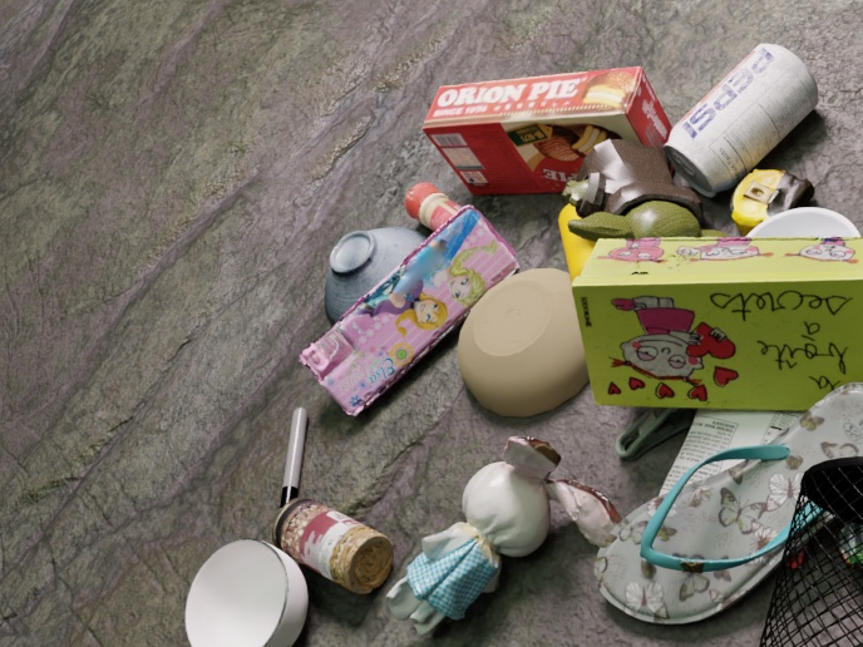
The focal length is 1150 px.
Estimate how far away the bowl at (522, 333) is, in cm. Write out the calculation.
Endpoints: (524, 270), (524, 417)
Actual size ≈ 13.6 cm
Apparent size = 417 − 270 = 147 px
Depth = focal length × actual size ÷ apparent size = 1150 × 13.6 ÷ 147 = 106.4 cm
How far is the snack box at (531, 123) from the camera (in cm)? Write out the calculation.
Endpoints: (432, 145), (670, 121)
Actual size ≈ 23.8 cm
Apparent size = √((670 − 432)² + (145 − 121)²) = 239 px
Depth = focal length × actual size ÷ apparent size = 1150 × 23.8 ÷ 239 = 114.5 cm
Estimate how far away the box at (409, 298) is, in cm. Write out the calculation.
Endpoints: (324, 388), (496, 230)
Actual size ≈ 22.9 cm
Apparent size = √((496 − 324)² + (388 − 230)²) = 234 px
Depth = focal length × actual size ÷ apparent size = 1150 × 22.9 ÷ 234 = 112.5 cm
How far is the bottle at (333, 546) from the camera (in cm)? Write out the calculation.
Endpoints: (279, 514), (388, 574)
Actual size ≈ 11.2 cm
Apparent size = √((388 − 279)² + (574 − 514)²) = 124 px
Depth = focal length × actual size ÷ apparent size = 1150 × 11.2 ÷ 124 = 103.9 cm
